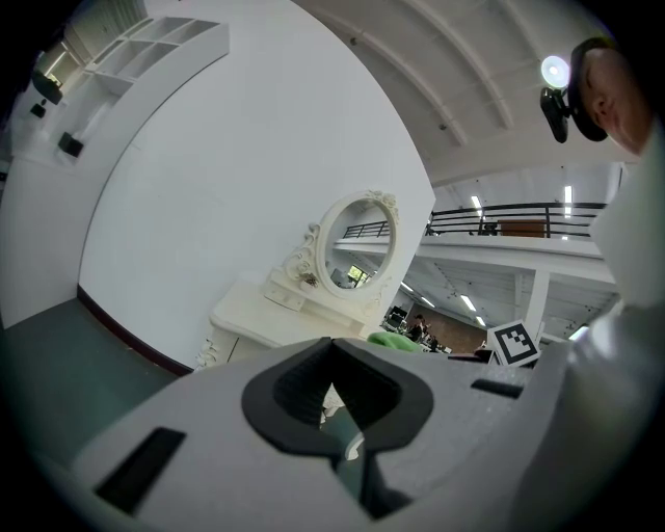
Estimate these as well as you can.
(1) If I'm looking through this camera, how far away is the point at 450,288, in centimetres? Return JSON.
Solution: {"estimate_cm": 432.7}
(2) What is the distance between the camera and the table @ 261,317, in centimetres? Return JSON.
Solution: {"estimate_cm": 45.0}
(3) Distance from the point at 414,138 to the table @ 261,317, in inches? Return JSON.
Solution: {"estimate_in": 249.7}
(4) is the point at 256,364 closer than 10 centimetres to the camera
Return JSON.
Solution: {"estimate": true}
